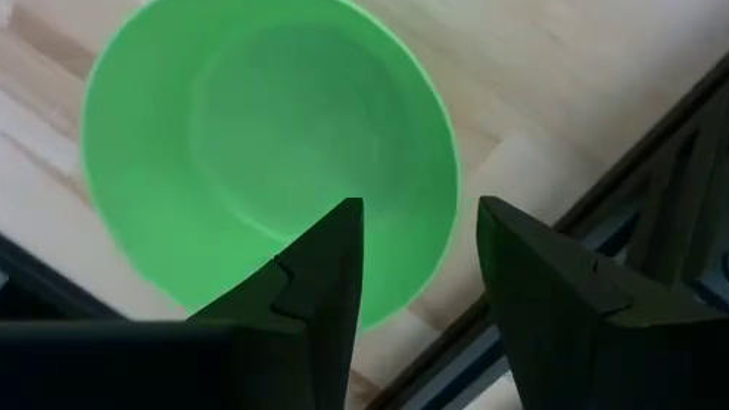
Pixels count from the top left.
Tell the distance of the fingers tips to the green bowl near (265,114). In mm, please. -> 96 millimetres
